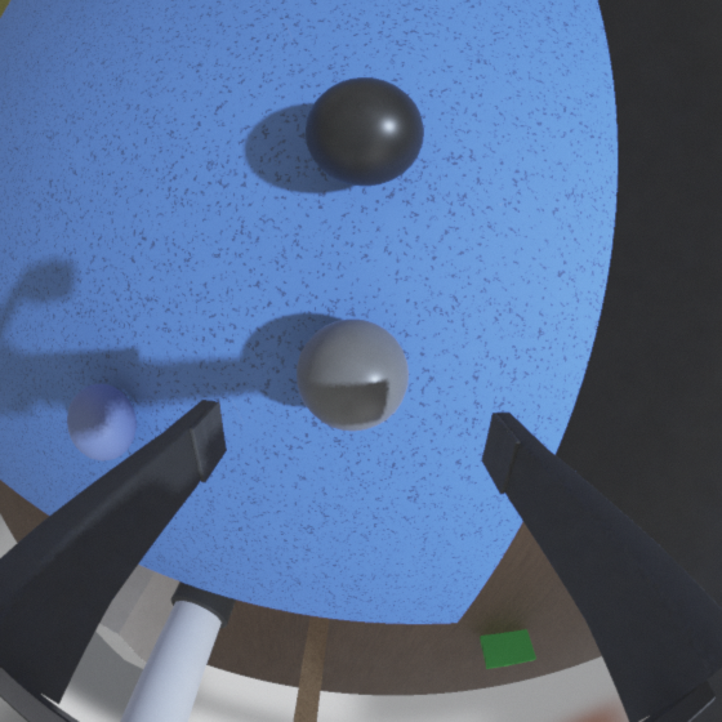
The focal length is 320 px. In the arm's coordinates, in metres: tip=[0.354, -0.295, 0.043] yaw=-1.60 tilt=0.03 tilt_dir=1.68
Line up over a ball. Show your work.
Ball: at (352, 374)
Where the gripper would land: (359, 394)
Error right in the image ≈ -0.004 m
Error up in the image ≈ 0.010 m
Image right, in the arm's axes = (cos(yaw), sin(yaw)) = (cos(-1.60), sin(-1.60)) = (-0.029, -1.000)
Image up, in the arm's axes = (-sin(yaw), cos(yaw)) = (1.000, -0.029)
Move = error right * image right + error up * image up = -0.004 * (-0.029, -1.000) + 0.010 * (1.000, -0.029) = (0.010, 0.004) m
New position = tip + move = (0.354, -0.295) + (0.010, 0.004) = (0.364, -0.291) m
Distance to move = sqrt(0.010^2 + 0.004^2) = 0.011 m
Already lined up (within 0.02 m)? 0.011 < 0.02, so yes
